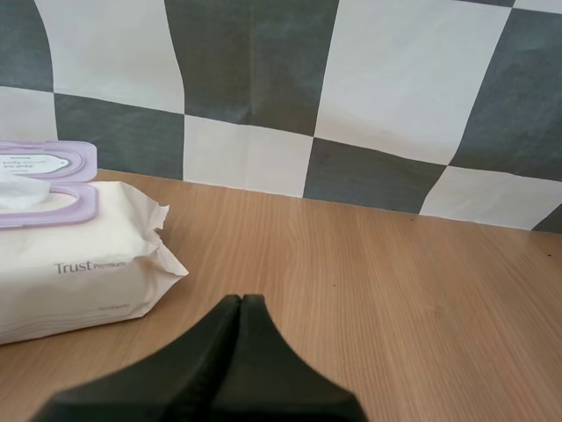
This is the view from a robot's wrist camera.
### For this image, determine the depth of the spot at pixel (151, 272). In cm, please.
24.2 centimeters

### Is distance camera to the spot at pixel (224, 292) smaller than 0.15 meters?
no

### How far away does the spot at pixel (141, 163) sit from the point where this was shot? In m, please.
0.435 meters

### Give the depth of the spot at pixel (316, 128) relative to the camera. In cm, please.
38.6 centimeters

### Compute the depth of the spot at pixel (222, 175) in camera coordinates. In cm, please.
43.7 centimeters

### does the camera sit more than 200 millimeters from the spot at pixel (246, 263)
yes

